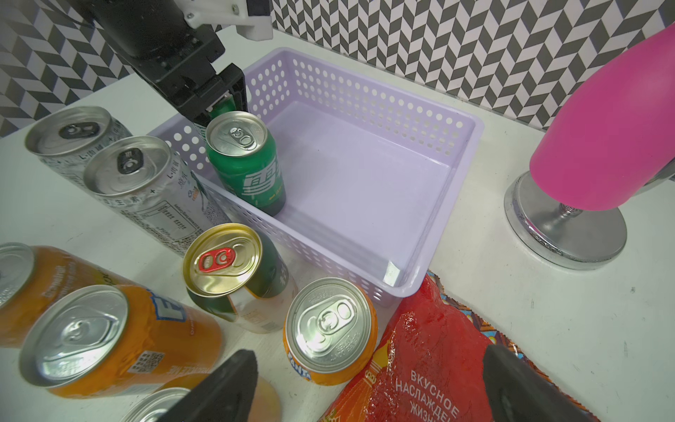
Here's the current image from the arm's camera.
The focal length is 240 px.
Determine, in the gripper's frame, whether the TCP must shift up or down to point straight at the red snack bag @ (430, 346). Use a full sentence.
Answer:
In the gripper frame, the vertical direction toward the red snack bag @ (430, 346) is down.
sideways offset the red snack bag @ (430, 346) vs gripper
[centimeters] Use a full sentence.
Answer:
The lateral shift required before the jaws line up with the red snack bag @ (430, 346) is 6.5 cm right.
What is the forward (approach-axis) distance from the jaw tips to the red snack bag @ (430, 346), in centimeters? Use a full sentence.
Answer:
Along the tool axis, the red snack bag @ (430, 346) sits beyond the tool tip by 7.9 cm.
